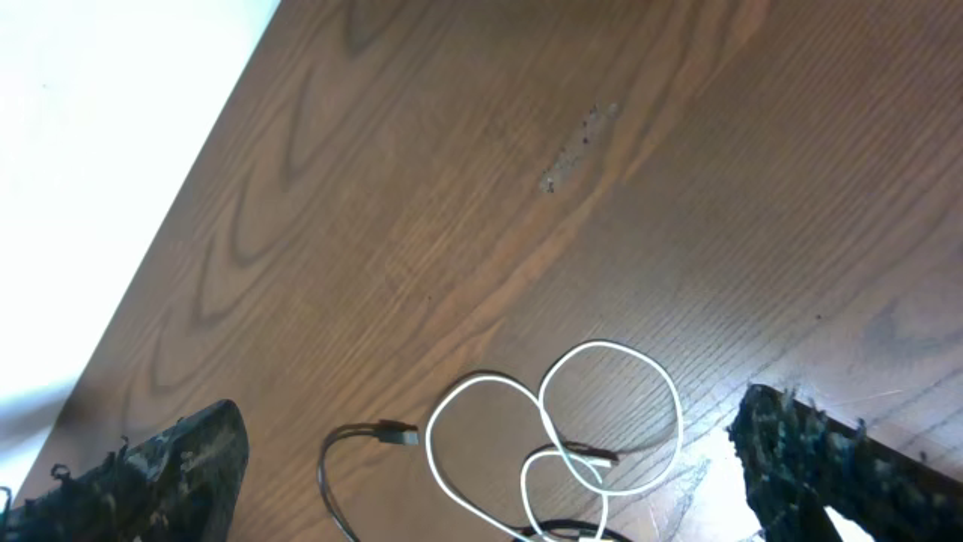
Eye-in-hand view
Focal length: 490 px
For alignment with the black plug at x=394, y=434, would you move the gripper left or right?
Answer: left
